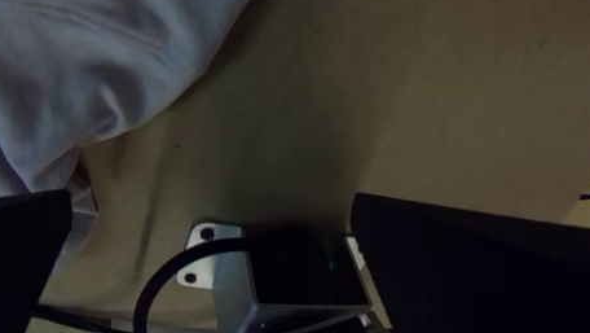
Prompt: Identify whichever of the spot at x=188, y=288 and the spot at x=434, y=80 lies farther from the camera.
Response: spot at x=188, y=288

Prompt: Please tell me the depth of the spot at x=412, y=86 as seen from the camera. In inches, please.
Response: 8.6

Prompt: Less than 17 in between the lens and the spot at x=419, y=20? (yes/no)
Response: Yes.

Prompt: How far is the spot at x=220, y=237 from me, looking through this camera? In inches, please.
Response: 9.6

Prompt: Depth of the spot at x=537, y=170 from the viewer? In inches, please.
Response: 11.5

